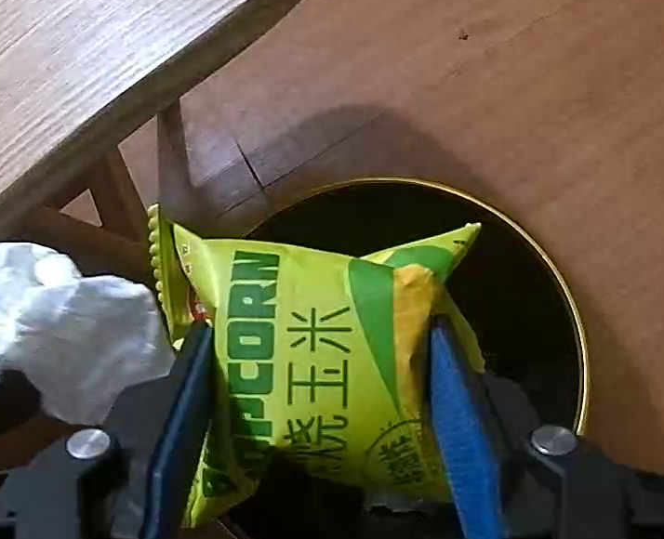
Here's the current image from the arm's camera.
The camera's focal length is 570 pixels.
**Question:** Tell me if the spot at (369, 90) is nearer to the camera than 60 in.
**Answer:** Yes.

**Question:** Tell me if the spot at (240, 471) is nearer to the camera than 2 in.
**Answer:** No.

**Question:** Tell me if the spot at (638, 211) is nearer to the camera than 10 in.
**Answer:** No.

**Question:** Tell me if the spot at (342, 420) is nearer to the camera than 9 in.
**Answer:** Yes.

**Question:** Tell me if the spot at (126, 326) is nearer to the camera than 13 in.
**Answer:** Yes.

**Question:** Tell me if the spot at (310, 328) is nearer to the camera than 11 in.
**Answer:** Yes.

